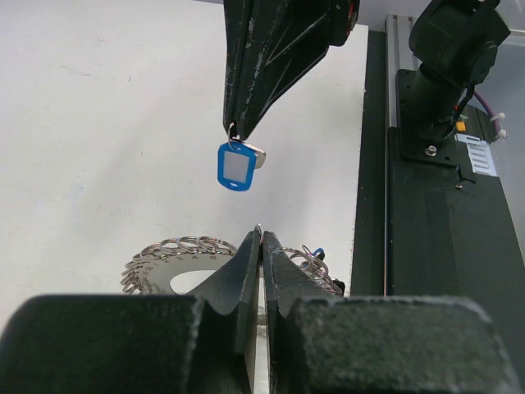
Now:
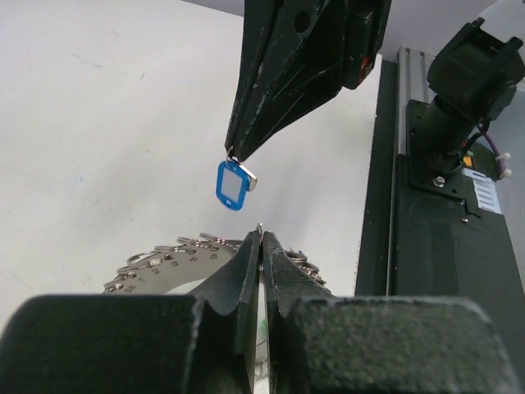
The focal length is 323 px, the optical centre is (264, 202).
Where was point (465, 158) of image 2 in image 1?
[458, 123]
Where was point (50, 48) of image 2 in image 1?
[38, 63]
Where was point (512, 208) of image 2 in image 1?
[508, 169]
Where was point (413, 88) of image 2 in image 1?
[402, 56]
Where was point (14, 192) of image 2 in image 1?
[21, 208]
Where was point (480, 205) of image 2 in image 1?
[474, 170]
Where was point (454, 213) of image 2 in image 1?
[447, 180]
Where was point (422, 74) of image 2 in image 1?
[410, 41]
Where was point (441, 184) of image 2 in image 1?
[433, 153]
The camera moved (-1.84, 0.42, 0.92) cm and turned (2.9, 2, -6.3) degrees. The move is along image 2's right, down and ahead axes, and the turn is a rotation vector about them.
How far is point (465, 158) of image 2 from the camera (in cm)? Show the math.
Same point in image 1: (458, 123)
Lens distortion: small
Without the rotation = (458, 123) rotated by (-2.9, -2, 6.3) degrees = (448, 162)
Parallax in x = 448 - 465 = -17 px
Pixels from centre = 448 - 264 = 184 px
Depth = (focal length * move right - pixels from centre * move ahead) / parallax = (323 * (-1.84) - 184 * 0.92) / (-17) = (-594.32 - 169.28) / (-17) = -763.6 / (-17) = 44.9 cm
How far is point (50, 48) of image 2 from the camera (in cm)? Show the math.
Same point in image 1: (38, 63)
Lens distortion: small
Without the rotation = (38, 63) rotated by (-2.9, -2, 6.3) degrees = (42, 54)
Parallax in x = 42 - 50 = -8 px, too small to triangulate
Depth: about 48.4 cm
